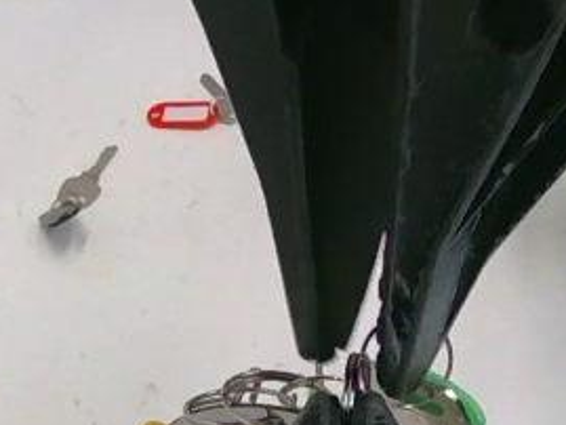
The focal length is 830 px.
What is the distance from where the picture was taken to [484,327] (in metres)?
0.451

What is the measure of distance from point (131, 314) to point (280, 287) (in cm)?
8.6

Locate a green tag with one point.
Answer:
(453, 413)

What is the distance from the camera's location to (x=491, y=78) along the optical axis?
95 mm

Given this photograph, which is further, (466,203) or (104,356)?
(104,356)

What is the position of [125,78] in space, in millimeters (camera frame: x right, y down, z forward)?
(-108, -91, 596)

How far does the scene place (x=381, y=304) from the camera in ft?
0.427

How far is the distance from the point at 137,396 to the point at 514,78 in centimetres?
37.9

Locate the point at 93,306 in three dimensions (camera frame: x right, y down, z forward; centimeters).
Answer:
(-10.8, 5.4, 47.9)

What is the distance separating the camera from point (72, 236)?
0.512m

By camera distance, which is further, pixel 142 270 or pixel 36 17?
pixel 36 17

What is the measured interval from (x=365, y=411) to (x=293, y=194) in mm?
36

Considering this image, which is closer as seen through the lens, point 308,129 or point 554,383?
point 308,129

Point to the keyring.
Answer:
[230,396]

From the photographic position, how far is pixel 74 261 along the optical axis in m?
0.500

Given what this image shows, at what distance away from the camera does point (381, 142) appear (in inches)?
4.66

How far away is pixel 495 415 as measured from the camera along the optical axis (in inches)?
16.42

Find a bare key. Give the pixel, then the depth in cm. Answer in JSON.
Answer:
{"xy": [81, 186], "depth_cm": 53.5}

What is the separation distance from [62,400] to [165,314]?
7.3 centimetres

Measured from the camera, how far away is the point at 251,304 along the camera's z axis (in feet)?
1.550

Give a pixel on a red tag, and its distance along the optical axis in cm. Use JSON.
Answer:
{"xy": [184, 114], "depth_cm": 56.9}
